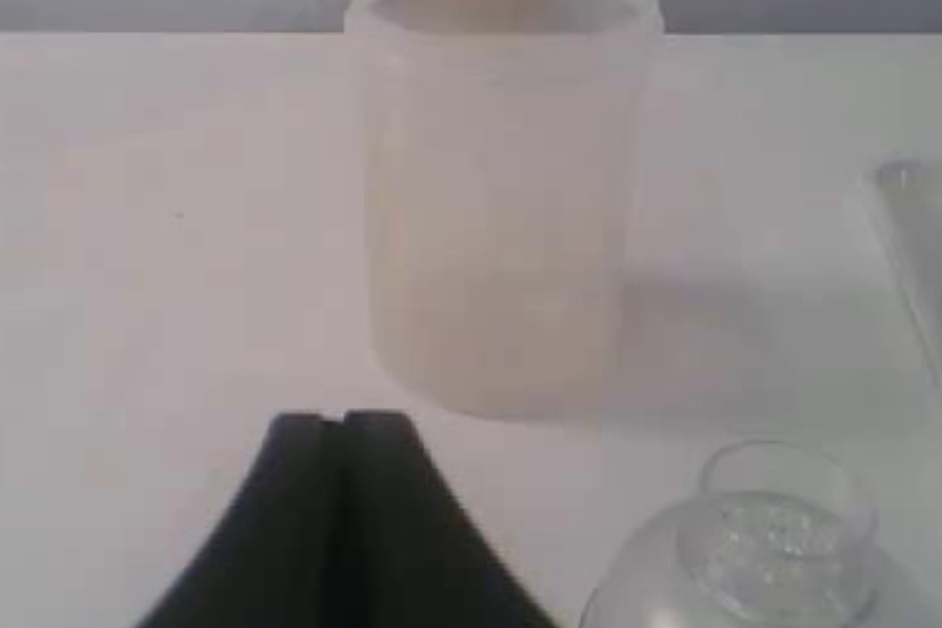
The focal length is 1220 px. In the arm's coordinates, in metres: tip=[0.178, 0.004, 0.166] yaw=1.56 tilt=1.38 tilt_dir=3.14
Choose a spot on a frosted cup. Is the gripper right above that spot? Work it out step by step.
Frosted cup: pixel (504, 53)
Spot straight below the gripper: below the image
Gap right in the image ≈ 0.049 m
Gap up in the image ≈ 0.226 m
Image right, in the arm's axes = (cos(yaw), sin(yaw)) = (cos(1.56), sin(1.56)) = (0.011, 1.000)
Image up, in the arm's axes = (-sin(yaw), cos(yaw)) = (-1.000, 0.011)
Move = gap right × image right + gap up × image up = 0.049 × (0.011, 1.000) + 0.226 × (-1.000, 0.011) = (-0.225, 0.051) m
Goal = tip + move = (0.178, 0.004) + (-0.225, 0.051) = (-0.047, 0.055) m
Distance to move = √((-0.225)² + 0.051²) = 0.231 m
Lined up (within 0.02 m)? 0.231 ≥ 0.02, so no
